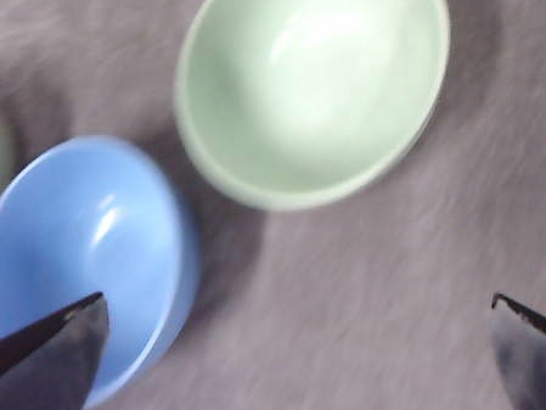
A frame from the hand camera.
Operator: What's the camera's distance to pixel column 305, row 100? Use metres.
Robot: 0.315m
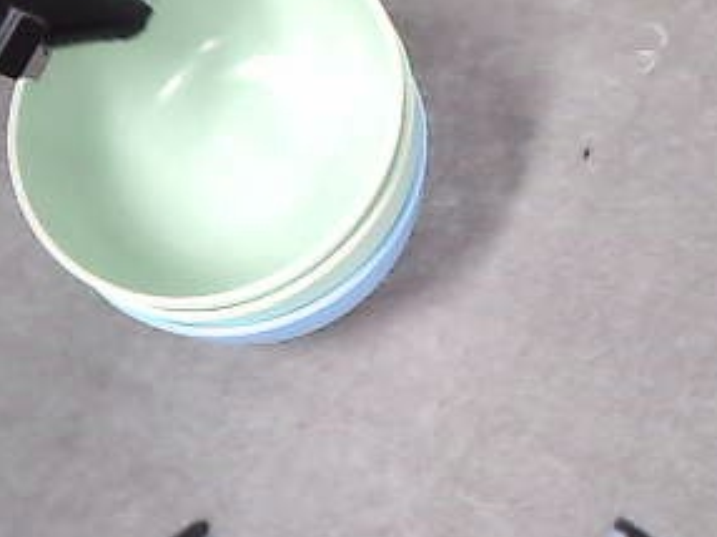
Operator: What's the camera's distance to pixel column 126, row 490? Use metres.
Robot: 0.423m
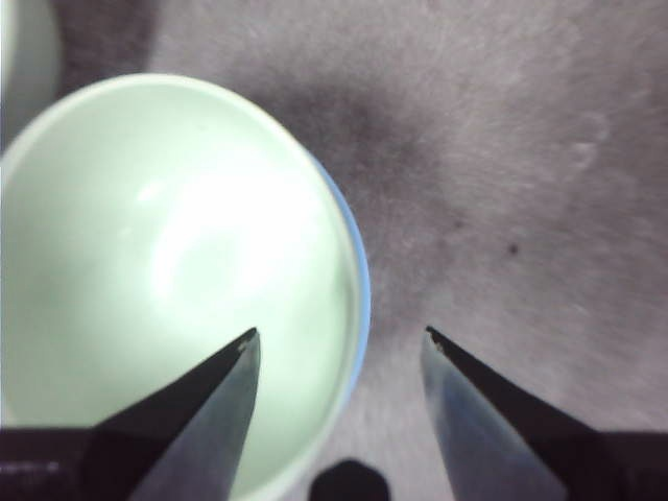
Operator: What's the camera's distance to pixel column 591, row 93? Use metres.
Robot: 0.186m
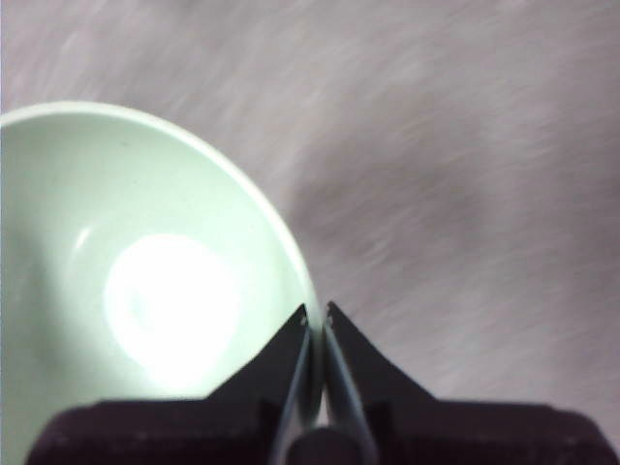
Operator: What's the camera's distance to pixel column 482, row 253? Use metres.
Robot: 0.269m
